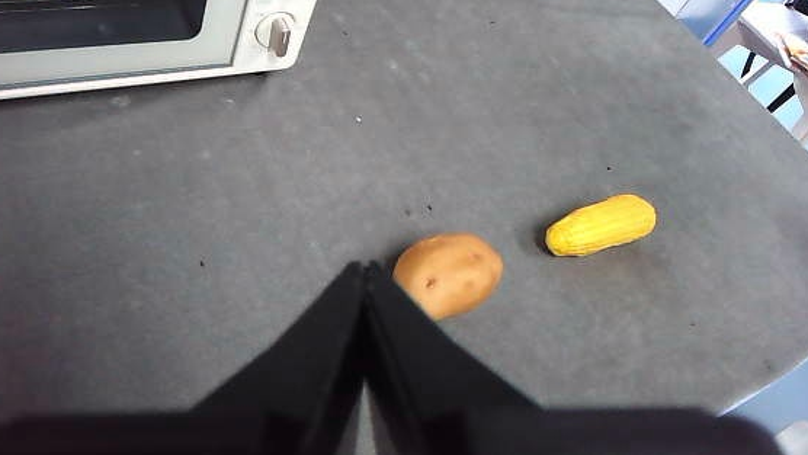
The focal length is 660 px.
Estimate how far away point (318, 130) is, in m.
0.618
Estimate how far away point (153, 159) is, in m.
0.536
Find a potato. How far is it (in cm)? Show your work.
Position in the image: (449, 272)
Edge pixels: (421, 240), (480, 302)
Apparent size = sqrt((480 - 421)**2 + (302 - 240)**2) = 86 px
Physical size ~ 6.4 cm
Distance from the camera = focal length * physical size / apparent size = 660 * 6.4 / 86 = 49.1 cm
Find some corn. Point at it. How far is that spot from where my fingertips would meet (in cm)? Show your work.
Where the fingertips would meet: pixel (368, 309), depth ~ 12.3 cm
Corn: pixel (618, 221), depth ~ 61.2 cm
Forward = object depth - fingertip depth = 61.2 - 12.3 = 48.9 cm
Right of the fingertips ~ 23.5 cm
Down from the fingertips ~ 3.6 cm
Total distance = sqrt(forward**2 + right**2 + down**2) = sqrt(48.9**2 + 23.5**2 + 3.6**2) = 54.4 cm
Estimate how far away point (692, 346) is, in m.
0.595
